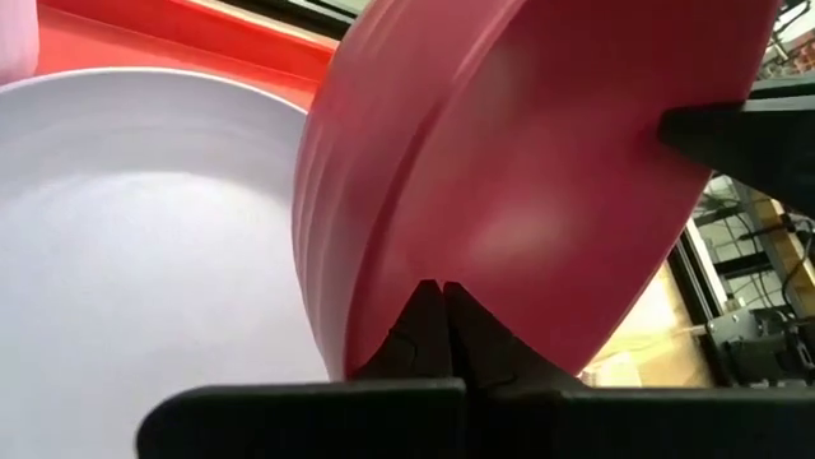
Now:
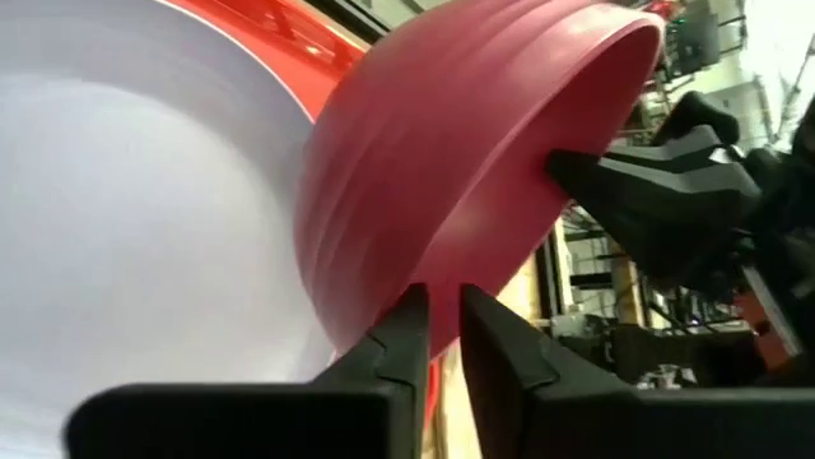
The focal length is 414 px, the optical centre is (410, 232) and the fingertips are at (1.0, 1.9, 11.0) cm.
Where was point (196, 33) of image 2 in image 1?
[208, 91]
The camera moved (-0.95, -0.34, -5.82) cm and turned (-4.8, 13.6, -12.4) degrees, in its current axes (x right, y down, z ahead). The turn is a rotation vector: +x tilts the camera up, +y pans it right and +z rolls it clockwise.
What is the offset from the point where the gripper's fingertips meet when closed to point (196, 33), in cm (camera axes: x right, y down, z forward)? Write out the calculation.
Same point in image 1: (208, 91)
Lens distortion: small
With the camera's turn undone = (208, 91) rotated by (4.8, -13.6, 12.4) degrees = (106, -36)
Disparity in x = 106 - 196 = -90 px
Pixels from centre = 106 - 410 = -304 px
Depth = (focal length * move right - pixels from centre * move ahead) / disparity = (414 * (-0.95) - (-304) * (-5.82)) / (-90) = (-393.3 - 1769.28) / (-90) = -2162.58 / (-90) = 24.0 cm
Right of the camera: about -12.6 cm
Down from the camera: about -11.7 cm
Offset = (right, down, depth) - fingertips = (-12.6, -11.7, 24.0) - (1.0, 1.9, 11.0) = (-13.6, -13.6, 13.0) cm
If I closed now, would that point be between the fingertips? no
